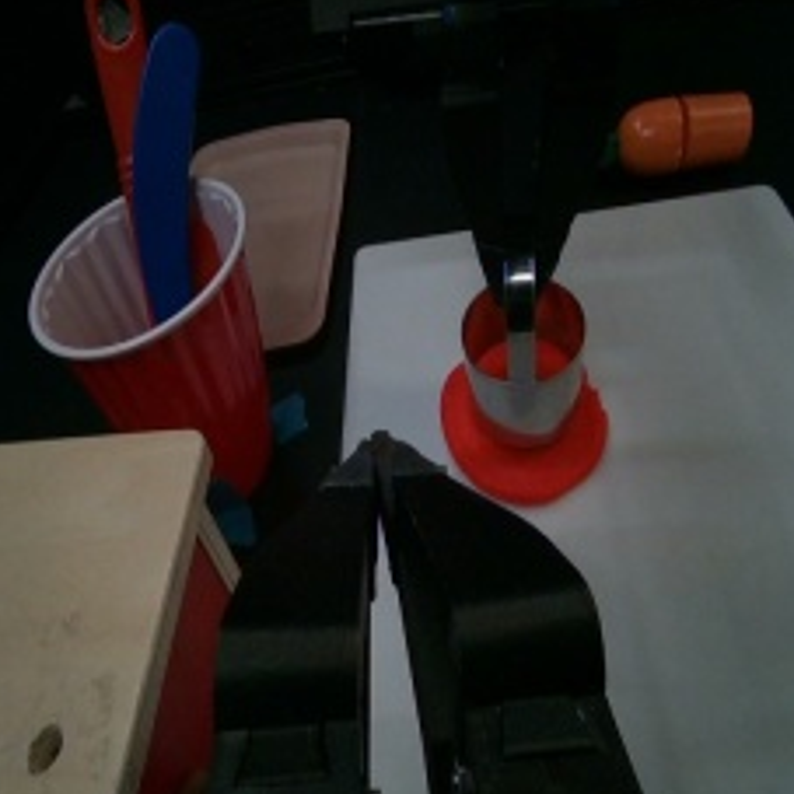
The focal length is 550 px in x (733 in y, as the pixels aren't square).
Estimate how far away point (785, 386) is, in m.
0.274
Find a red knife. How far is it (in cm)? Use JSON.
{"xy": [113, 50], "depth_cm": 25.8}
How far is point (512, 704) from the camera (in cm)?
7.1
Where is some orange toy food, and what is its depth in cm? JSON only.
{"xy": [687, 127], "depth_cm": 35.4}
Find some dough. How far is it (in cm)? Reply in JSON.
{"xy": [529, 442], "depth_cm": 25.8}
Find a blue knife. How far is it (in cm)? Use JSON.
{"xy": [166, 141], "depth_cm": 25.8}
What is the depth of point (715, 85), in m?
0.431
